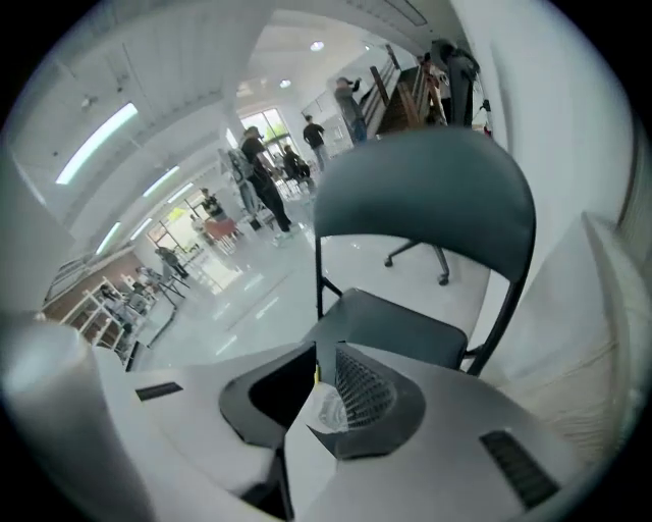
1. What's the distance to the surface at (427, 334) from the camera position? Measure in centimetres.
The camera is 30.8 centimetres from the surface at (427, 334).
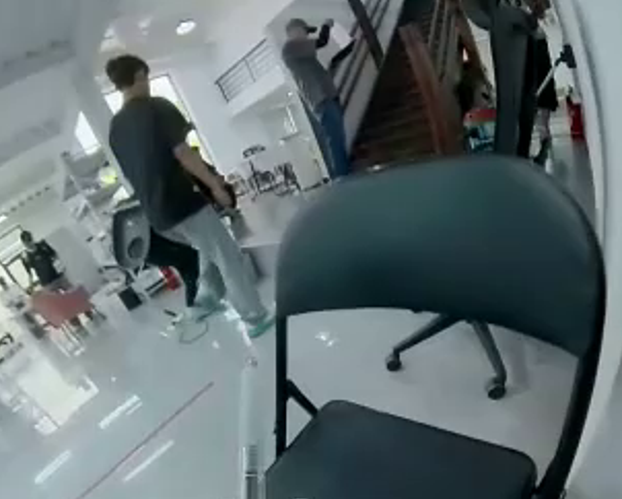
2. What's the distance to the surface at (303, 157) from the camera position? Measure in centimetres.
The camera is 422.3 centimetres from the surface at (303, 157).
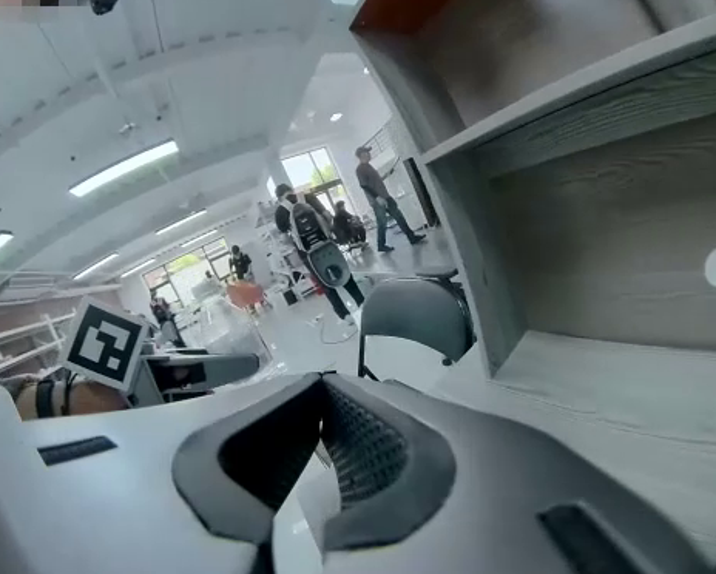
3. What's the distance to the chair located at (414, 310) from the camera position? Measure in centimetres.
The camera is 67.6 centimetres from the chair located at (414, 310).
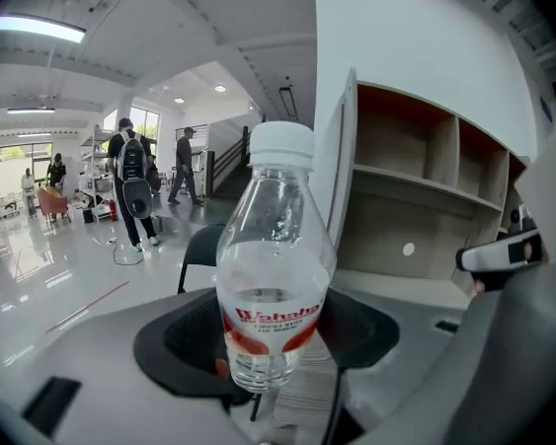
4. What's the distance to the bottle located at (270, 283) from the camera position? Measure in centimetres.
The camera is 5.4 centimetres from the bottle located at (270, 283).
